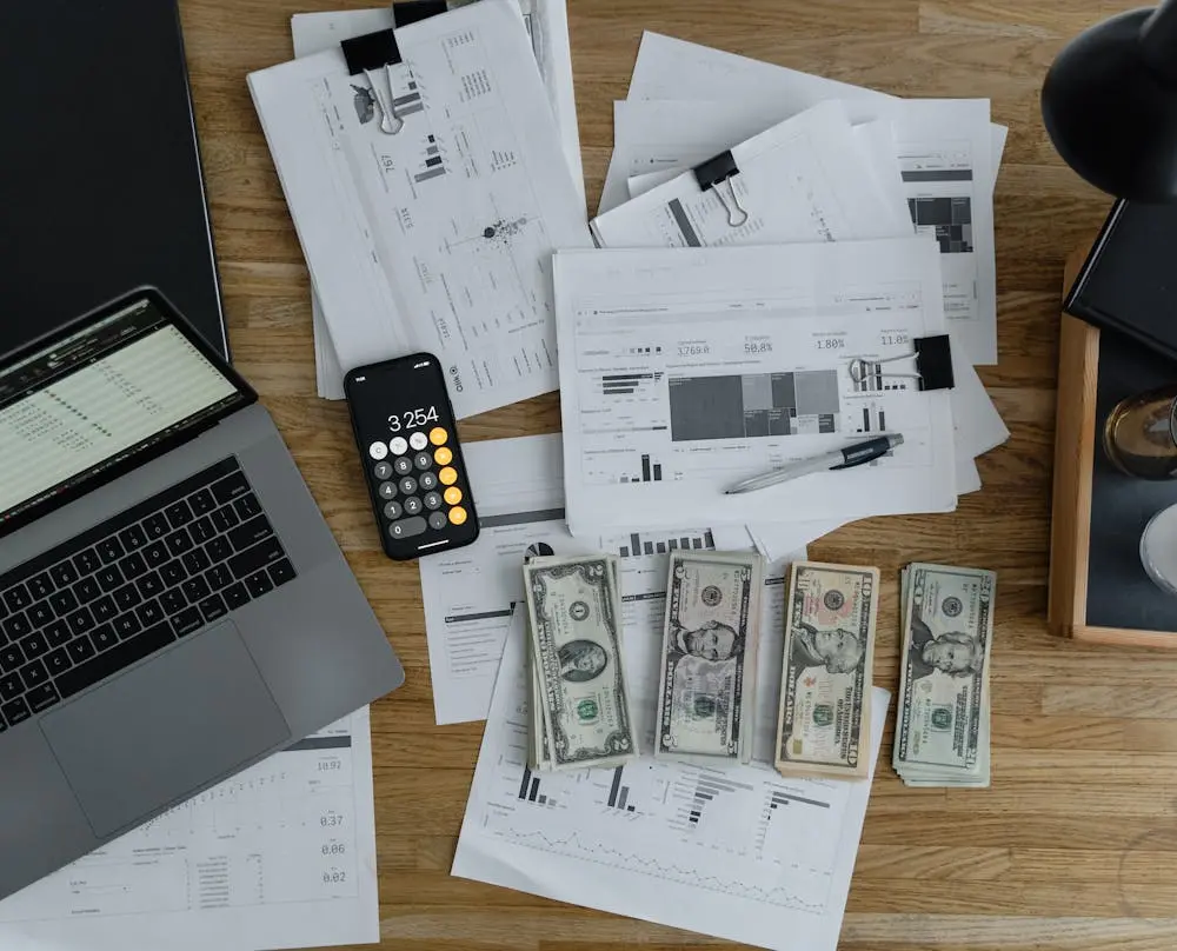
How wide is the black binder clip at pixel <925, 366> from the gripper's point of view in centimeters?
~3.6cm
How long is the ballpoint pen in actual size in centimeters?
~13.6cm
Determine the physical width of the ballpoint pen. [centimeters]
~1.1cm
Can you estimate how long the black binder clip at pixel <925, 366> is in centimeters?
~7.7cm
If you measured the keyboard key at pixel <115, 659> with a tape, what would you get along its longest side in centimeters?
~9.1cm
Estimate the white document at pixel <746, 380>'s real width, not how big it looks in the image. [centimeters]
~28.7cm
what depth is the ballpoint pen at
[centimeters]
~113.3cm
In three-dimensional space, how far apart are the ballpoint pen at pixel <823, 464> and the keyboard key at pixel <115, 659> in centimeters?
~53.1cm
